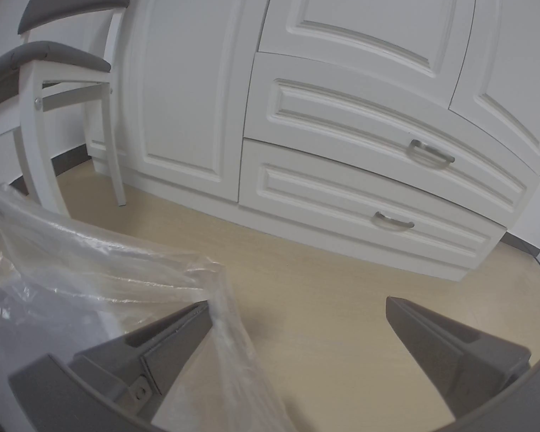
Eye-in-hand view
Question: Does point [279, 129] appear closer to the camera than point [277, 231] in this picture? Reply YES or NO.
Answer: YES.

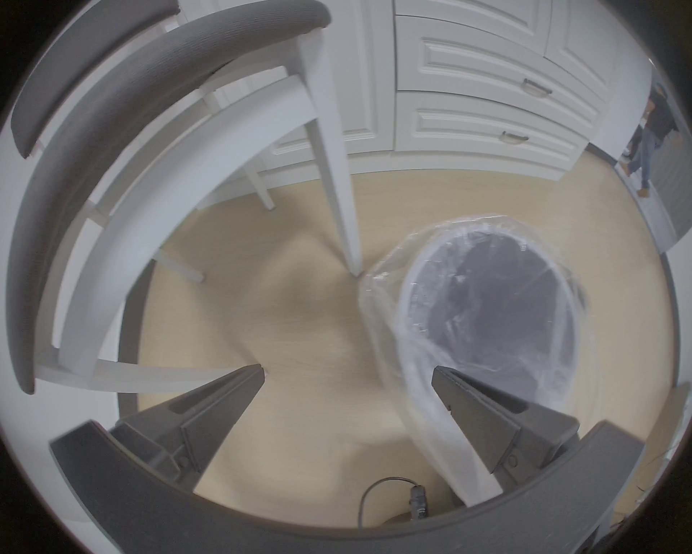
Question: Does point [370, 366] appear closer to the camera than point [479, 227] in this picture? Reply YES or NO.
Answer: NO.

